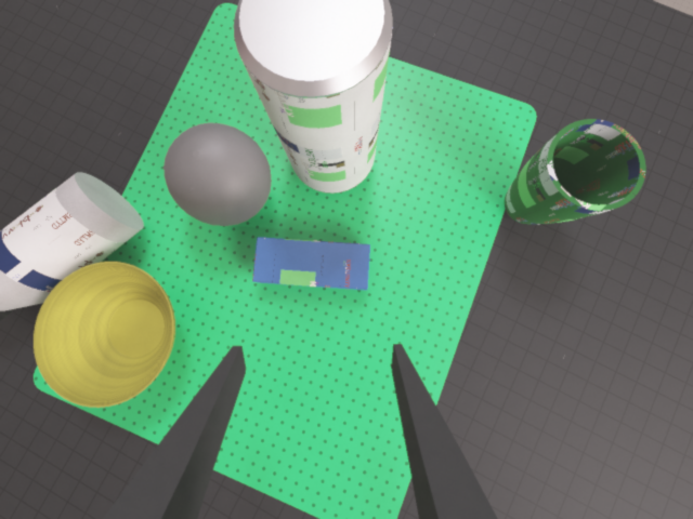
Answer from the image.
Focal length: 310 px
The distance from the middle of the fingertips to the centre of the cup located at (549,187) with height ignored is 18 centimeters.
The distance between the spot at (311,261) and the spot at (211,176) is 8 centimeters.
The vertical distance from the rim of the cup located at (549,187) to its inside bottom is 7 centimeters.
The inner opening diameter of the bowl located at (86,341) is 9 centimeters.
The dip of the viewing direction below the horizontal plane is 83 deg.
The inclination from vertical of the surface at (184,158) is 77 deg.
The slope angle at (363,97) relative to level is 90 deg.
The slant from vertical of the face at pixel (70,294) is 33 deg.
